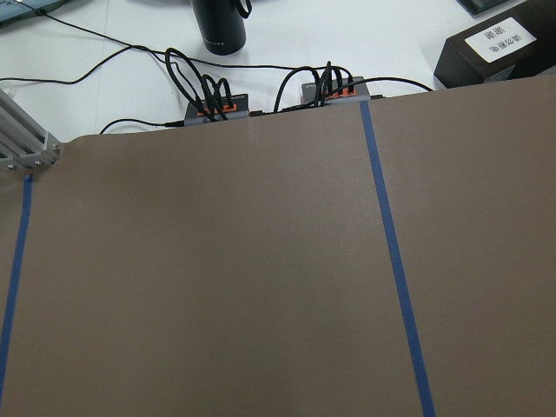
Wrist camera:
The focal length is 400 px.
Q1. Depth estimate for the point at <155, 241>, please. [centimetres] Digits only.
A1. 42.8

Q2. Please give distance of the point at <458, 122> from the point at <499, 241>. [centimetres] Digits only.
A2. 14.1

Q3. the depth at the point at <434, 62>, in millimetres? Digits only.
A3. 616

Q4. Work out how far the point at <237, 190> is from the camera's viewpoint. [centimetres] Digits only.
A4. 44.3

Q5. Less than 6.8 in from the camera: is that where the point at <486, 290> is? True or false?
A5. false

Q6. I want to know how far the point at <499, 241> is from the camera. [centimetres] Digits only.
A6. 39.4

